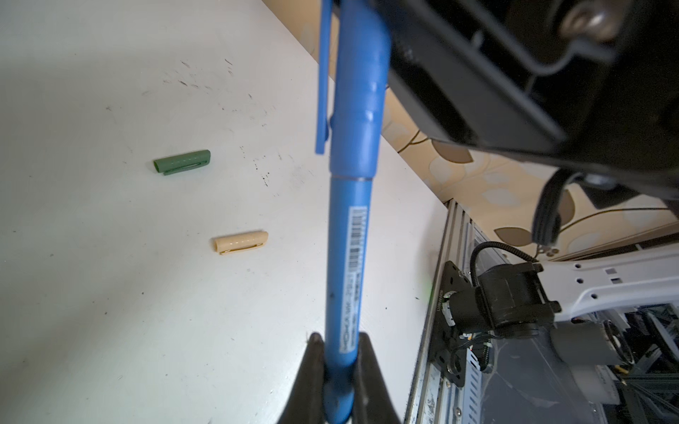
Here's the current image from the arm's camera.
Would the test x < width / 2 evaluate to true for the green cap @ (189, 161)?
Yes

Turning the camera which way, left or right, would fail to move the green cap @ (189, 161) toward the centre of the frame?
Right

